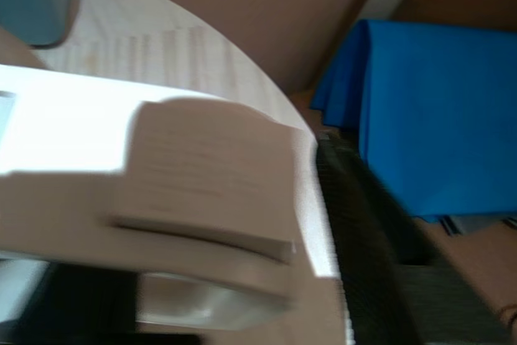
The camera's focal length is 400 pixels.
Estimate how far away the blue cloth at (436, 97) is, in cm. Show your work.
True size ≈ 24.8 cm
Opposite edges: (425, 216), (444, 26)
Size in pixels = √((444 - 425)² + (216 - 26)²) = 191 px
Depth = focal length × true size / size in pixels = 400 × 24.8 / 191 = 51.9 cm
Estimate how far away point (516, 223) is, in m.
0.554
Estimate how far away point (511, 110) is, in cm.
51.3
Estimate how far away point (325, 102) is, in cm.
60.5
